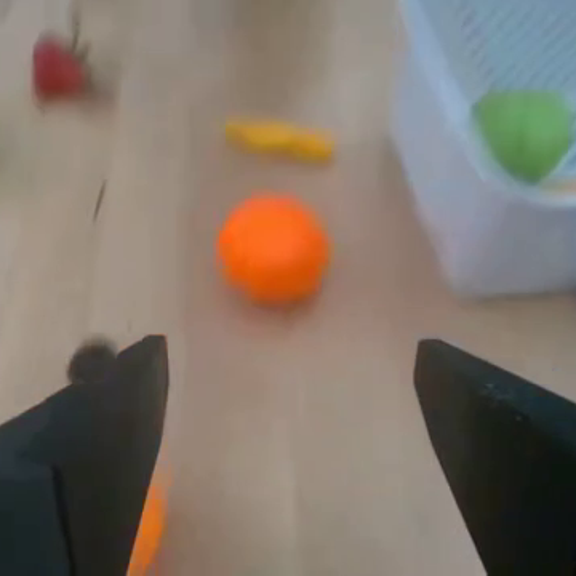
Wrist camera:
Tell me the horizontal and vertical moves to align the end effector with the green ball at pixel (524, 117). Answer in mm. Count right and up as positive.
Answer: [129, 42]
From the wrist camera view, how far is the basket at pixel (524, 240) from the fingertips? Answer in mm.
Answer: 141
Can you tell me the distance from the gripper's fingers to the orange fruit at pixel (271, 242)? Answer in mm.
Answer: 128
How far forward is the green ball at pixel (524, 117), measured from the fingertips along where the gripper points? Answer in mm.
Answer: 175
